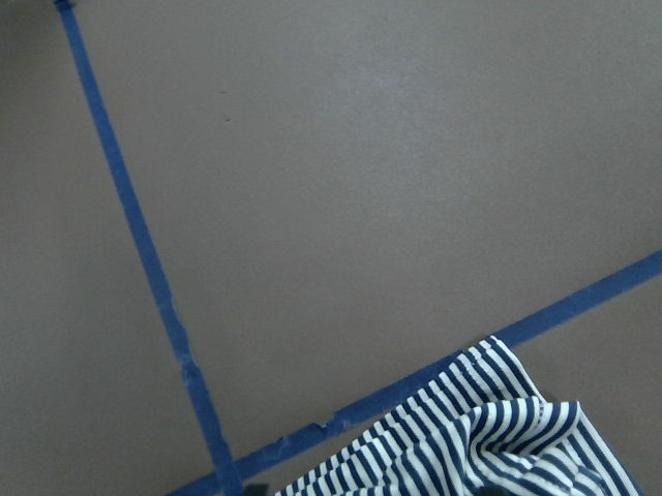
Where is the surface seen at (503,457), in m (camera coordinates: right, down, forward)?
(0.073, 0.090, 0.204)

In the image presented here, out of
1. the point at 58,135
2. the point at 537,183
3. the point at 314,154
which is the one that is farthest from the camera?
the point at 58,135

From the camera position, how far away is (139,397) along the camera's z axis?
24.9 centimetres

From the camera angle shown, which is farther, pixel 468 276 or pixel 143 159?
pixel 143 159

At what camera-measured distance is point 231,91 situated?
30.5cm

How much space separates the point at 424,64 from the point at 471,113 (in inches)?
1.73

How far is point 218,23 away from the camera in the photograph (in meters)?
0.325

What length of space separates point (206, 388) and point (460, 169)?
179mm

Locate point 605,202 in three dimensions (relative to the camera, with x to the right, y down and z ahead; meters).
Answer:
(0.141, -0.023, 0.246)

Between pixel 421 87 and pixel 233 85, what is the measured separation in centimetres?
11.9

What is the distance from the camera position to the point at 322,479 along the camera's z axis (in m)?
0.218

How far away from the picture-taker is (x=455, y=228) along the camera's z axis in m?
0.253

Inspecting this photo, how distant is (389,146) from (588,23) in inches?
5.51

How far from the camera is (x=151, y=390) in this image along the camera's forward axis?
0.250 meters

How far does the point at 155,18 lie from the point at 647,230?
33.4 centimetres

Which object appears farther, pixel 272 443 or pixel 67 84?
pixel 67 84

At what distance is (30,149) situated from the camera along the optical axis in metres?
0.315

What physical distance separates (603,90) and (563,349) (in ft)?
0.486

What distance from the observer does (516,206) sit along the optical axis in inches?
9.93

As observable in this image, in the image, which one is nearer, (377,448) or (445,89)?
(377,448)

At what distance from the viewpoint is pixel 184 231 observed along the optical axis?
27.8cm

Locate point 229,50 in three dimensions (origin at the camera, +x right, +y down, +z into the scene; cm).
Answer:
(-6.8, -13.0, 31.6)

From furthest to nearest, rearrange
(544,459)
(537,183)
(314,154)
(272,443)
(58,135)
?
(58,135)
(314,154)
(537,183)
(272,443)
(544,459)
